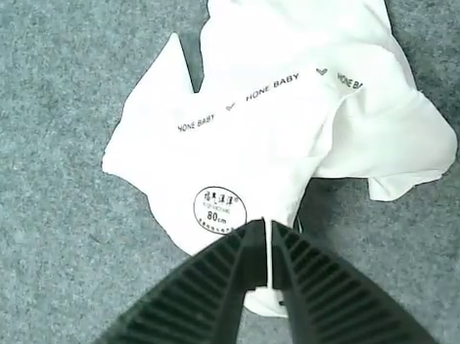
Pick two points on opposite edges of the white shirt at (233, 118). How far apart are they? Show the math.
Physical span ~ 18.1 cm
Edge pixels: (102, 165), (405, 57)
Apparent span = sqrt((405 - 102)**2 + (165 - 57)**2) = 322 px
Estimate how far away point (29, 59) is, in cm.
30.4
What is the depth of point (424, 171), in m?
0.236
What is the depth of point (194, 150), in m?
0.220
